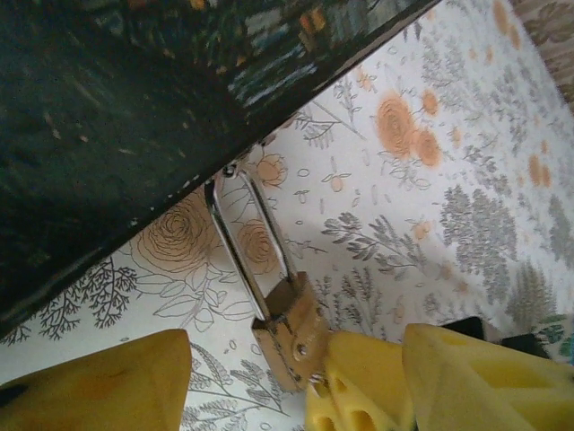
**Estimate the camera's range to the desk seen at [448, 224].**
From the lens, the desk seen at [448, 224] is about 286mm away.

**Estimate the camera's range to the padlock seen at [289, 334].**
From the lens, the padlock seen at [289, 334] is about 112mm away.

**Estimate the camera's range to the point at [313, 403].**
From the lens, the point at [313, 403] is about 130mm away.

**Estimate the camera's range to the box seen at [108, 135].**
From the lens, the box seen at [108, 135] is about 51mm away.

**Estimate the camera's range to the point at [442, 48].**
From the lens, the point at [442, 48] is about 302mm away.

